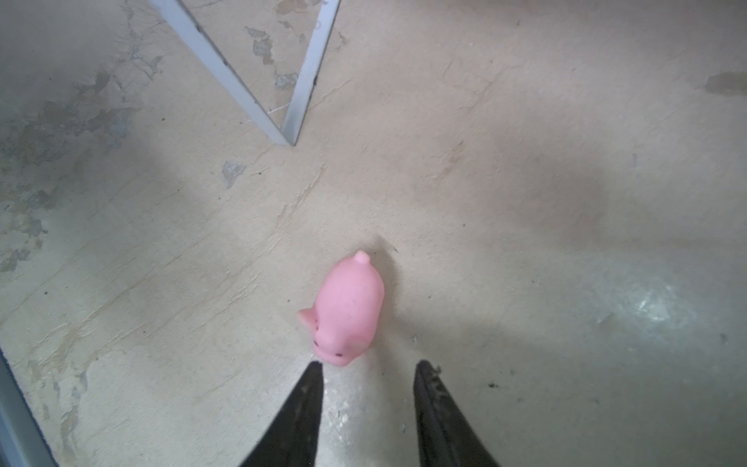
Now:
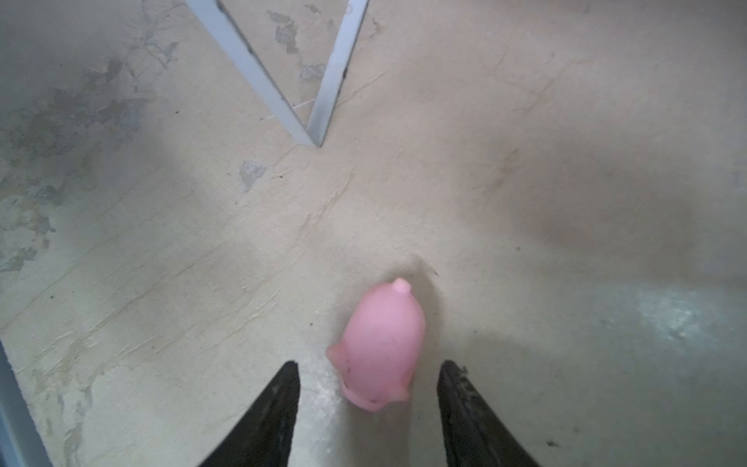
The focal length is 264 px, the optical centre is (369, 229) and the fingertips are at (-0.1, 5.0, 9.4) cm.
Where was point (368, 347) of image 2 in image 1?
[333, 310]
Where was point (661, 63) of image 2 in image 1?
[578, 66]
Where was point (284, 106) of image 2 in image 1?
[260, 111]
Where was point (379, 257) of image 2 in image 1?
[347, 238]
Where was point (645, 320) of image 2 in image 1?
[565, 278]
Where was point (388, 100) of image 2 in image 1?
[353, 103]
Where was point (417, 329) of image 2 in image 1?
[375, 291]
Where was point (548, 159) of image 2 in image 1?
[488, 149]
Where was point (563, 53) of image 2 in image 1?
[500, 60]
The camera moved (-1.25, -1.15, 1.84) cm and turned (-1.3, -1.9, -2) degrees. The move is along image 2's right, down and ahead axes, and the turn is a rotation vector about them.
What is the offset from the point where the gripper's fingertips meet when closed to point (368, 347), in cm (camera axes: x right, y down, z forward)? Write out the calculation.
Same point in image 1: (333, 310)
Lens distortion: small
Without the rotation = (333, 310) rotated by (1.3, 1.9, 2) degrees = (339, 302)
Shift in y = 302 - 347 = -45 px
Pixels from centre = 302 - 229 = 73 px
Depth = (focal length * move down - pixels from centre * move ahead) / shift = (264 * (-1.15) - 73 * 1.84) / (-45) = (-303.6 - 134.32) / (-45) = -437.92 / (-45) = 9.7 cm
Right of the camera ~ 0.0 cm
Down from the camera ~ 4.1 cm
From the fingertips = (right, down, depth) - fingertips = (0.0, 4.1, 9.7) - (-0.1, 5.0, 9.4) = (0.1, -0.9, 0.3) cm
If I closed now, would that point be between the fingertips? maybe
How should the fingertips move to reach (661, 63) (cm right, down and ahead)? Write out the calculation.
Same point in image 1: (578, 66)
Lens distortion: small
Without the rotation = (578, 66) rotated by (1.3, 1.9, 2) degrees = (602, 61)
Shift in x = 602 - 661 = -59 px
Pixels from centre = 602 - 369 = 233 px
Depth = (focal length * move right - pixels from centre * move ahead) / shift = (264 * (-1.25) - 233 * 1.84) / (-59) = (-330 - 428.72) / (-59) = -758.72 / (-59) = 12.9 cm
Right of the camera ~ 14.4 cm
Down from the camera ~ -7.7 cm
From the fingertips = (right, down, depth) - fingertips = (14.4, -7.7, 12.9) - (-0.1, 5.0, 9.4) = (14.5, -12.7, 3.5) cm
If I closed now, would that point be between the fingertips? no
